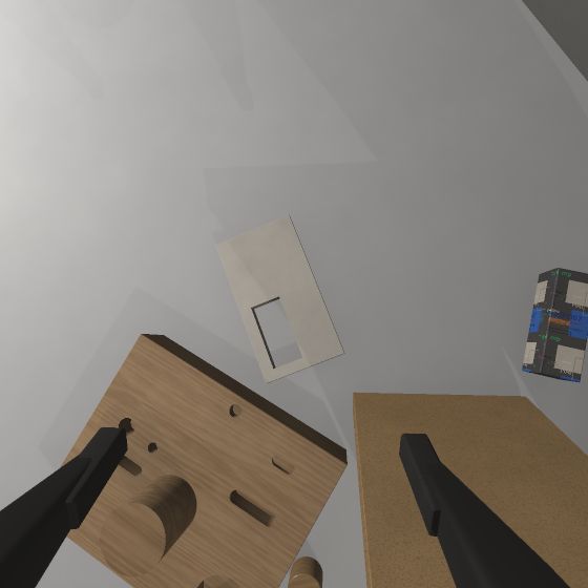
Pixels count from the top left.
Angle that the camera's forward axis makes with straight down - 10°
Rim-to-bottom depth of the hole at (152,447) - 1.4 centimetres
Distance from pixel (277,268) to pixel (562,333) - 23.4 centimetres
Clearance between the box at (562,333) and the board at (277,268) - 14.9 centimetres
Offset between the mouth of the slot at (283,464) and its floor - 0.5 centimetres
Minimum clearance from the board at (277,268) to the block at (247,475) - 1.4 centimetres
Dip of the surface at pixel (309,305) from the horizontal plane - 0°
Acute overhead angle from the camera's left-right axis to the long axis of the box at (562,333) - 76°
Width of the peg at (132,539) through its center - 4.4 centimetres
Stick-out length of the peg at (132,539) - 5.7 centimetres
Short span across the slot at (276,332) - 2.7 centimetres
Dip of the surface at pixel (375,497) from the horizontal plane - 72°
